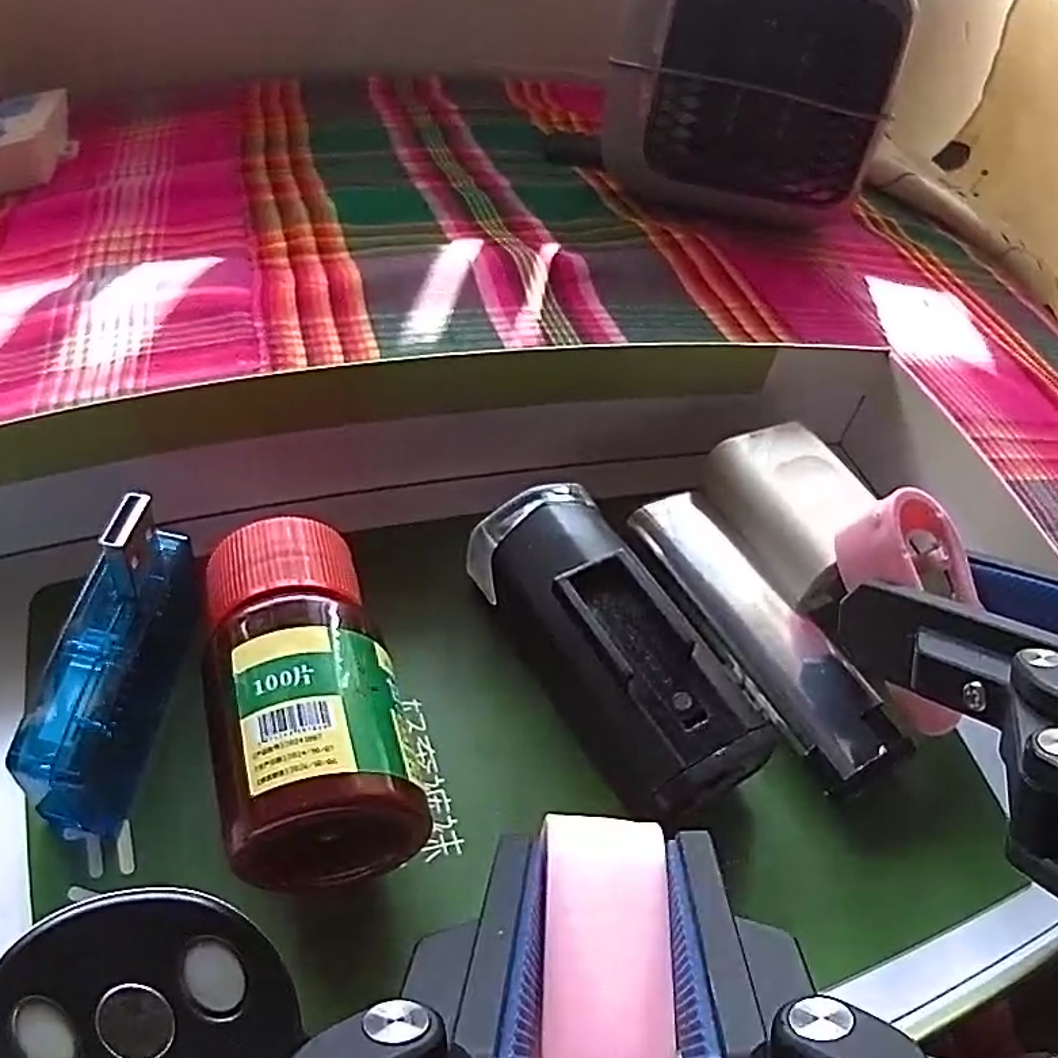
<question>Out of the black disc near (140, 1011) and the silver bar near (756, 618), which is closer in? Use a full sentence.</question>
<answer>In the comparison between the black disc near (140, 1011) and the silver bar near (756, 618), the closer to the camera is the black disc.</answer>
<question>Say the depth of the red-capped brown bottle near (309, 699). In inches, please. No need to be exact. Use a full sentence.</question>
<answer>Seen from the camera, the red-capped brown bottle near (309, 699) lies at a depth of 4 inches.</answer>
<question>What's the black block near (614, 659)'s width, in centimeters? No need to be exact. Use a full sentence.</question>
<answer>The breadth of the black block near (614, 659) is about 3 centimeters.</answer>
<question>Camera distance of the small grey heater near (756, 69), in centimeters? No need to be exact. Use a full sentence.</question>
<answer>The distance between the lens and the small grey heater near (756, 69) is 26 centimeters.</answer>
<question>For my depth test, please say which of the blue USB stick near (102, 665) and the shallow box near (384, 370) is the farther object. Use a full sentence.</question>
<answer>Of the blue USB stick near (102, 665) and the shallow box near (384, 370), the more remote from the camera is the shallow box.</answer>
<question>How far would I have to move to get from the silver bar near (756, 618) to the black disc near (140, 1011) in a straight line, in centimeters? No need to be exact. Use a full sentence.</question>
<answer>In the real scene, the silver bar near (756, 618) and the black disc near (140, 1011) are separated by 13 centimeters, point to point.</answer>
